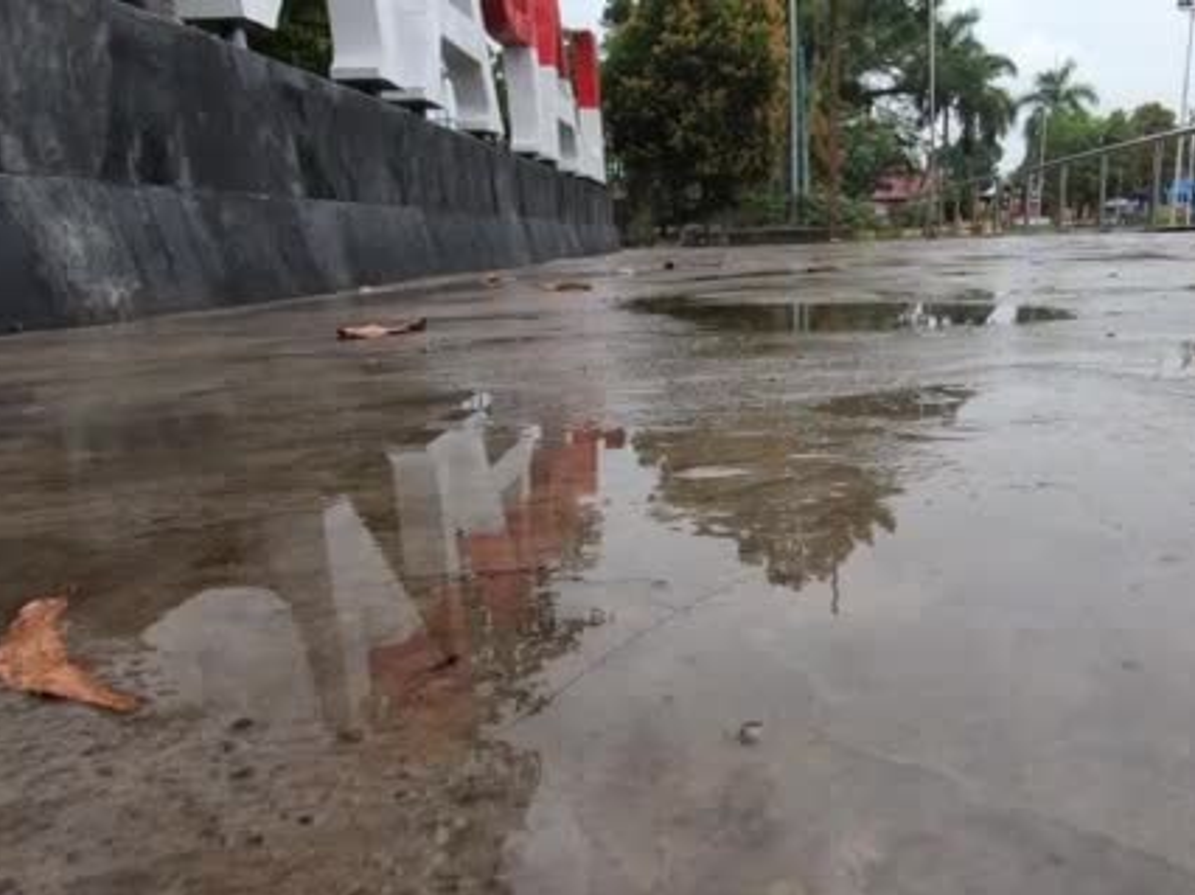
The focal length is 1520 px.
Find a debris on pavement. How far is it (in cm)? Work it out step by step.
Location: (49, 660)
Edge pixels: (7, 629), (133, 711)
Span in pixels = √((133 - 7)² + (711 - 629)²) = 150 px
Real span ≈ 11.8 cm
Distance from the camera = focal length × real span / span in pixels = 1520 × 11.8 / 150 = 119.6 cm
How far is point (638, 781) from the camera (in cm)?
108.7
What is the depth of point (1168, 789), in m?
1.070
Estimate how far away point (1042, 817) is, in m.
1.054
